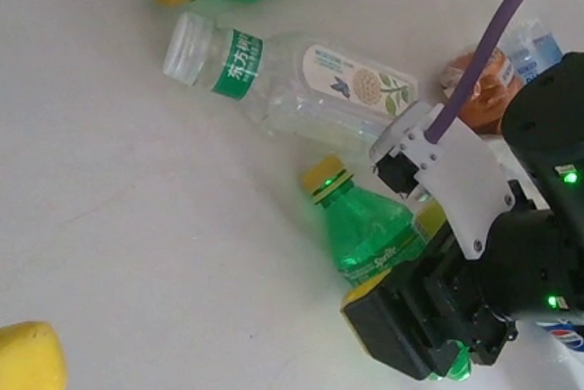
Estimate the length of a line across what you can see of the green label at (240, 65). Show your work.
Real size ≈ 3.8 cm
Edge pixels: (230, 95), (251, 35)
Size in the image = √((251 − 230)² + (95 − 35)²) = 64 px
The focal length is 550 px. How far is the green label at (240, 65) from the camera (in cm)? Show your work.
Depth = focal length × real size / size in the image = 550 × 3.8 / 64 = 32.7 cm
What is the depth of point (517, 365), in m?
0.453
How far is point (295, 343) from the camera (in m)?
0.343
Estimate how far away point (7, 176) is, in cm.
27.4
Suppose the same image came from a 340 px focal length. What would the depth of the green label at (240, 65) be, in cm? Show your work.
Depth = focal length × real size / size in the image = 340 × 3.8 / 64 = 20.2 cm
